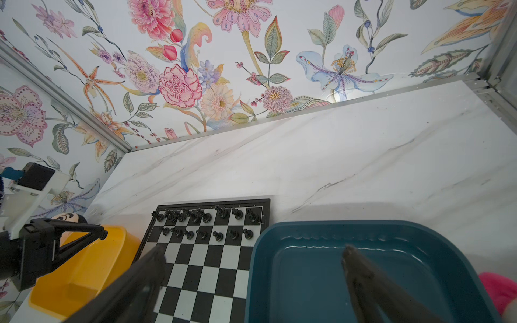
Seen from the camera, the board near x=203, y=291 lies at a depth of 31.1 cm.
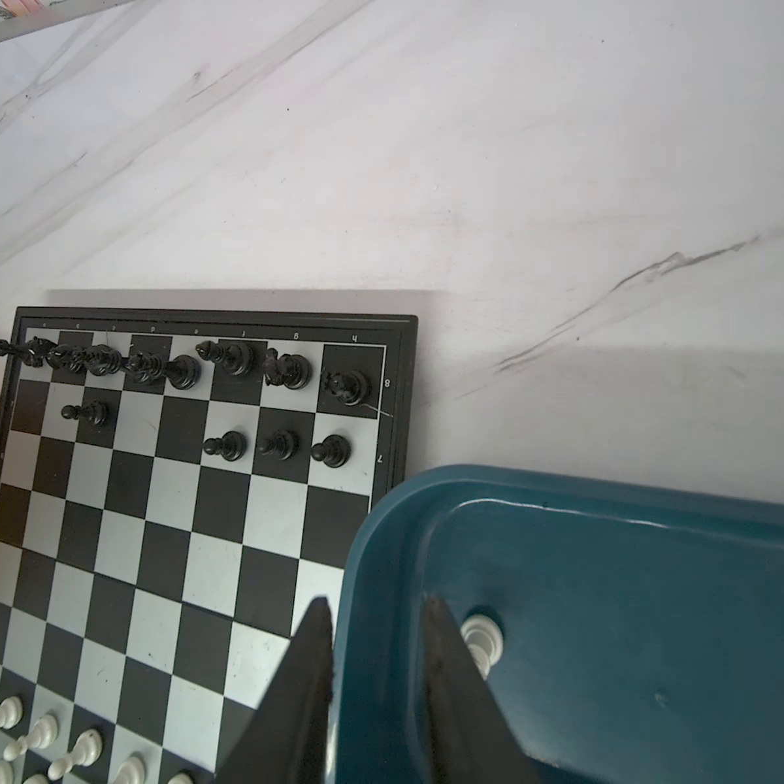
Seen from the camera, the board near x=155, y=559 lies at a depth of 25.9 cm.
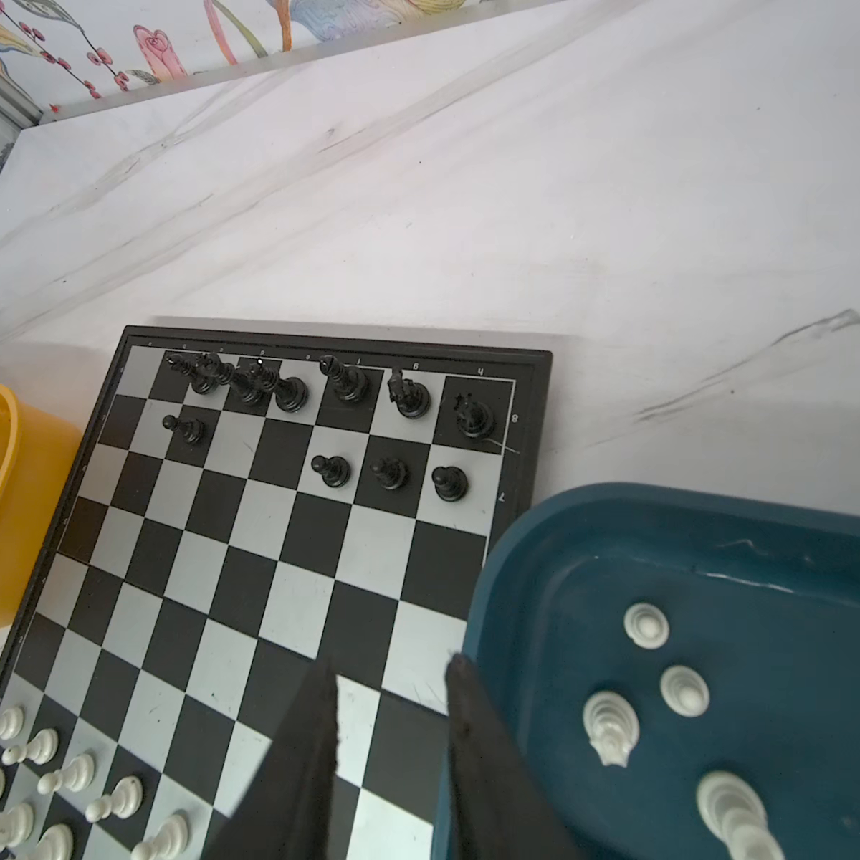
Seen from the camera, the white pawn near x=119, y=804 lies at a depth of 23.9 cm.
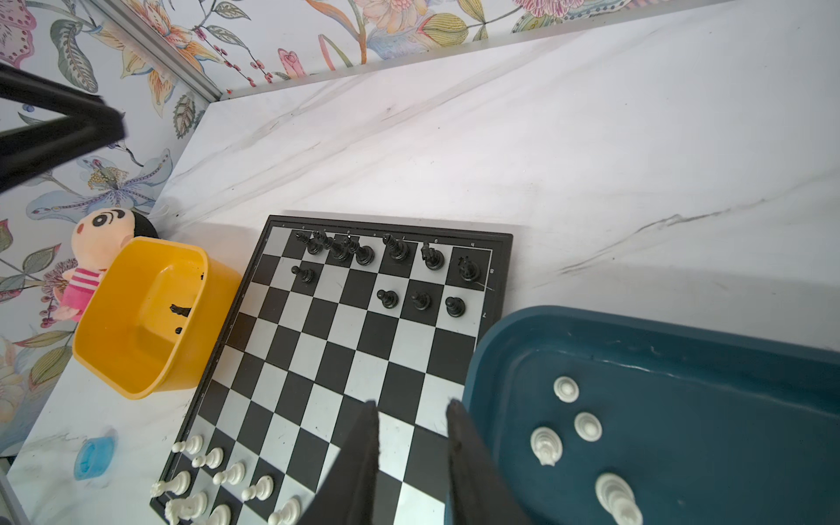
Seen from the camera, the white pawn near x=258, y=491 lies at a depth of 25.3 cm.
